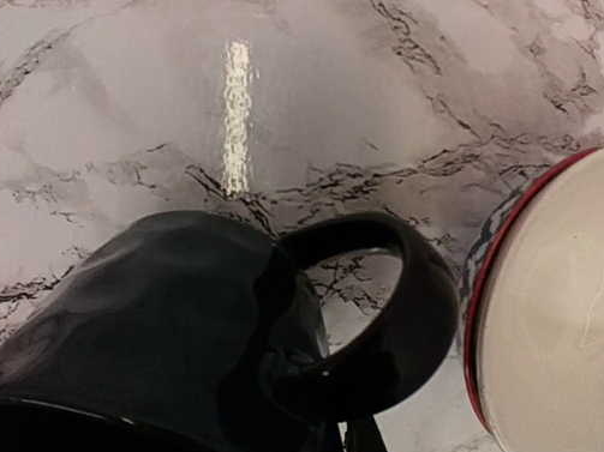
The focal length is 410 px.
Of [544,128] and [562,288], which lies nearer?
[562,288]

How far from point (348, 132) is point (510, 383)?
0.111 meters

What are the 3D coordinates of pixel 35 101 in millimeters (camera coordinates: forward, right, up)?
(151, -118, 54)

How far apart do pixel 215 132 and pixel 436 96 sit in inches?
3.63

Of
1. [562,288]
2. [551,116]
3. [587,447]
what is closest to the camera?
[587,447]

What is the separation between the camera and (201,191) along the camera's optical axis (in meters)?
0.160

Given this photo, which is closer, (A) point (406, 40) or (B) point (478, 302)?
(B) point (478, 302)

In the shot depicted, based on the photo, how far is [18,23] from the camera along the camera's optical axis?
146mm

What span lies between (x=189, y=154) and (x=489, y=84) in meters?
0.131

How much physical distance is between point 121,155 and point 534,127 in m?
0.181

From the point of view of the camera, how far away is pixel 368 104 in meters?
0.160

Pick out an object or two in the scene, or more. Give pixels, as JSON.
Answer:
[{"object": "handle", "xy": [411, 303]}, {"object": "mug", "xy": [147, 341]}]

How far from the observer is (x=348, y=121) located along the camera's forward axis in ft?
0.527

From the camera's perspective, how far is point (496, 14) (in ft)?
0.520

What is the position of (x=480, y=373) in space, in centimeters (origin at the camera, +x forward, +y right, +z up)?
(10.4, 5.0, -4.2)

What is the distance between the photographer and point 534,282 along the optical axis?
0.142 m

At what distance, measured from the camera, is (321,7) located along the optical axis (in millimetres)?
155

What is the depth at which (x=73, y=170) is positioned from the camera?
0.512 feet
